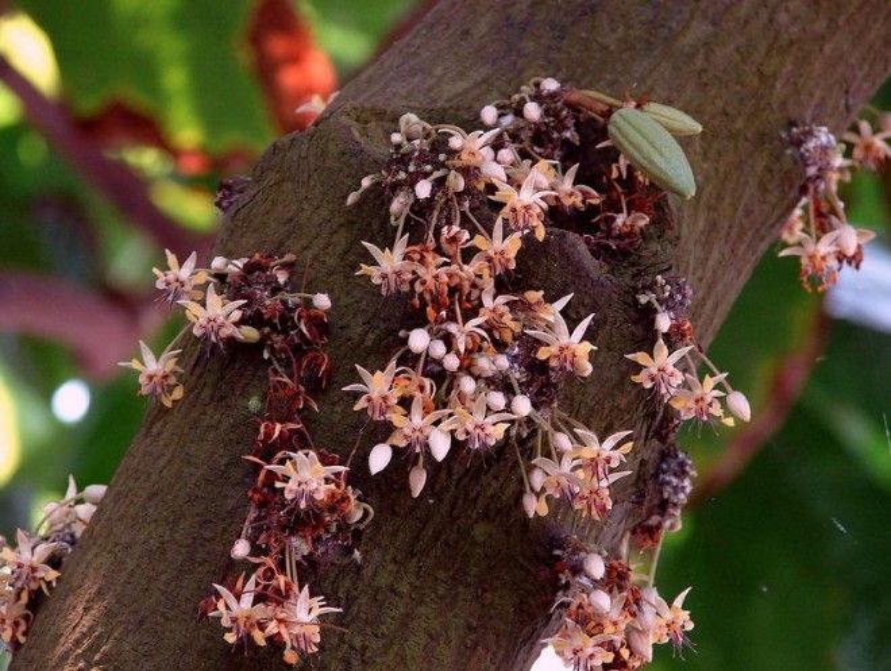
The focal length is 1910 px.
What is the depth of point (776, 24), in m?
0.394
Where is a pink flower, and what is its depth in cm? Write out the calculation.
Location: (157, 374)
Opposite edges: (139, 340), (177, 400)
Apparent span = √((177 - 139)² + (400 - 340)²) = 71 px
Actual span ≈ 1.3 cm
Depth = focal length · actual span / apparent span = 1910 · 1.3 / 71 = 35.0 cm
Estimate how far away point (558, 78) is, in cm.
37.6
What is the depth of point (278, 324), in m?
0.346
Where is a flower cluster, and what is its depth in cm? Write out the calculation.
Location: (475, 301)
Opposite edges: (524, 87), (524, 508)
Apparent span = 508 - 87 = 421 px
Actual span ≈ 7.5 cm
Depth = focal length · actual span / apparent span = 1910 · 7.5 / 421 = 34.0 cm
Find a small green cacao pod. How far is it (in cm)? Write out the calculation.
Location: (652, 150)
Opposite edges: (613, 112), (694, 192)
Apparent span = √((694 - 613)² + (192 - 112)²) = 114 px
Actual span ≈ 2.1 cm
Depth = focal length · actual span / apparent span = 1910 · 2.1 / 114 = 35.2 cm
